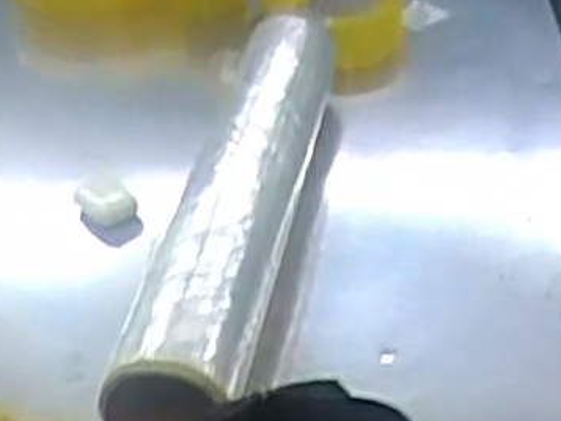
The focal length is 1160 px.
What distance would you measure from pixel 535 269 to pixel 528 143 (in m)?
0.519

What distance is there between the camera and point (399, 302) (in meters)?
0.877

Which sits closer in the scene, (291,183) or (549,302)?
(549,302)

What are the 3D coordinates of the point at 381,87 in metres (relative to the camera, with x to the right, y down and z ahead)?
(0.111, -0.137, 1.279)

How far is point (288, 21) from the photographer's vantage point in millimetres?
1053

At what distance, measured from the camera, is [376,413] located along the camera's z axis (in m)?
0.645

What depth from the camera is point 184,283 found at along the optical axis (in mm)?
797

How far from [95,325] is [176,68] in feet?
1.031

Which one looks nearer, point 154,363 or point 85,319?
point 154,363

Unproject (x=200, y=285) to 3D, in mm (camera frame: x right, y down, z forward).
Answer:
(-54, 51, 790)

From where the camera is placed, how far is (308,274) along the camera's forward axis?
2.924 ft

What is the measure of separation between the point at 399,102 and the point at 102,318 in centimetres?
57.1

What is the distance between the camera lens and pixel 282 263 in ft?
2.889

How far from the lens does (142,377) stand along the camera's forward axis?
714 mm

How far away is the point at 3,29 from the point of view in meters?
1.418

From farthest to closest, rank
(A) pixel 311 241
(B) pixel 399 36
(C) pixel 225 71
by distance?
1. (B) pixel 399 36
2. (C) pixel 225 71
3. (A) pixel 311 241

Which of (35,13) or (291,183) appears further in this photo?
(35,13)

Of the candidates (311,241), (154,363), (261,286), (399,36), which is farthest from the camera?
(399,36)

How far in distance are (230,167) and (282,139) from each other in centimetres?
8.2

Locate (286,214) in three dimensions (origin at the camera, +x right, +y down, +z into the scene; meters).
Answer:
(0.005, 0.003, 0.913)

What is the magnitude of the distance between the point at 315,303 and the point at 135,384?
0.656 feet

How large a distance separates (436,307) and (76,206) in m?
0.339

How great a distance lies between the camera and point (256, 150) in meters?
0.898
